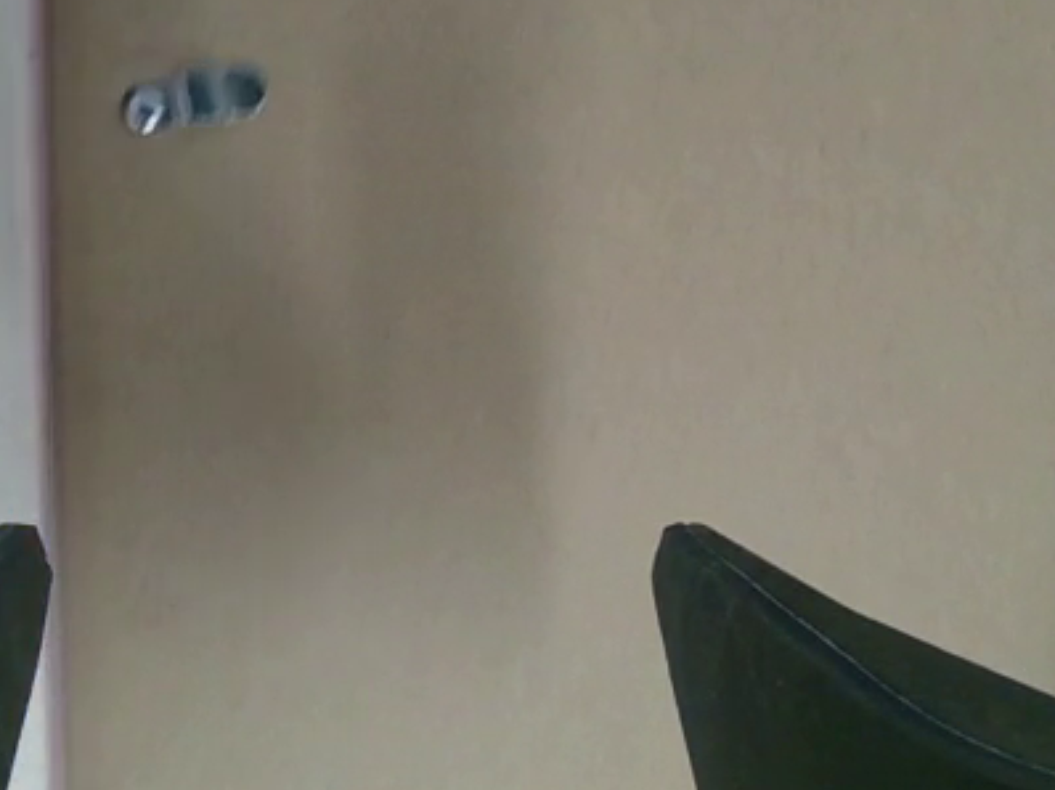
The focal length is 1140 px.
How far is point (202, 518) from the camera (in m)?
0.203
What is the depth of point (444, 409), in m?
0.204
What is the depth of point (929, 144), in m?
0.205
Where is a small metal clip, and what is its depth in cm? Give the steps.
Pixel: (216, 91)
Opposite edges: (121, 109), (266, 87)
Size in the image = sqrt((266 - 121)^2 + (109 - 87)^2) = 147 px
Actual size: about 2.4 cm
Distance from the camera = focal length * actual size / size in the image = 1140 * 2.4 / 147 = 18.6 cm
